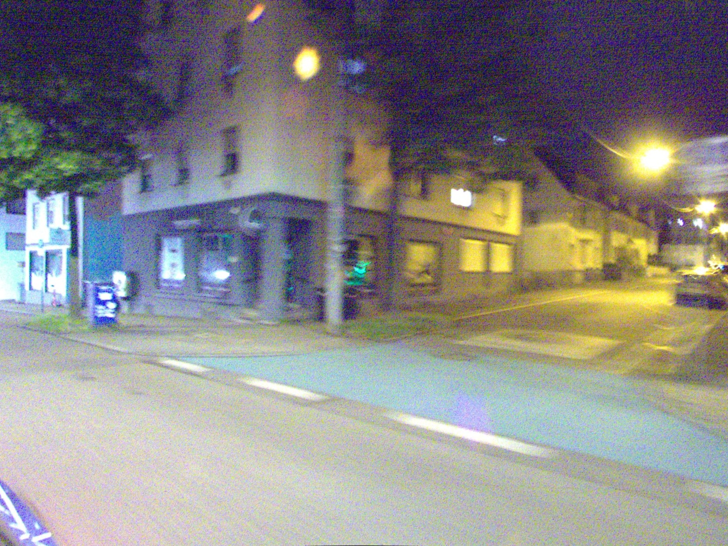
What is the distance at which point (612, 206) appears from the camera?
4818 cm

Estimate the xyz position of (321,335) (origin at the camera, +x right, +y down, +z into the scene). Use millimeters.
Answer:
(-1123, 1566, 11807)

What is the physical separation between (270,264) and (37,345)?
601 cm

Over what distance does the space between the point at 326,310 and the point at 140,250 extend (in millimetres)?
9704

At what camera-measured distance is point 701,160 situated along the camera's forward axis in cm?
700

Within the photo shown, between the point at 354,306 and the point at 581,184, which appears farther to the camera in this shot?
the point at 581,184

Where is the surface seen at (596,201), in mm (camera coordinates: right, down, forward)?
(22320, -6669, 43518)

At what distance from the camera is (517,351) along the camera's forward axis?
9.48 m

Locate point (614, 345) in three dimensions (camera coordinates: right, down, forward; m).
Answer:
(5.79, 1.62, 10.48)

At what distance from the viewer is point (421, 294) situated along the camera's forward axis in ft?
62.0

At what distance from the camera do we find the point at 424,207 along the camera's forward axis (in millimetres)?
19004

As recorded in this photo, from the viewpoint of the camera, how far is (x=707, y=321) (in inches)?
566

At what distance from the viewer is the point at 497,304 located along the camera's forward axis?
20199mm

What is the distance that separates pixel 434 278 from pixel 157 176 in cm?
1205

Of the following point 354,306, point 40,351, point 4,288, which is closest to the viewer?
point 40,351

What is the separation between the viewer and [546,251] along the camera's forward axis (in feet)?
127

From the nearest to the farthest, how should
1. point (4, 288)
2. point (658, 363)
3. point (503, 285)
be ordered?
point (658, 363)
point (503, 285)
point (4, 288)

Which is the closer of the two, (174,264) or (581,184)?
(174,264)

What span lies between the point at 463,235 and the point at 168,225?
1280cm

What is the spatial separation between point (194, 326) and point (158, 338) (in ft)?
8.34

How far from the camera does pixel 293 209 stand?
13.7 m

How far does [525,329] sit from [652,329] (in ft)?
12.0

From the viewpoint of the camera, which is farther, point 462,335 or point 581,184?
point 581,184
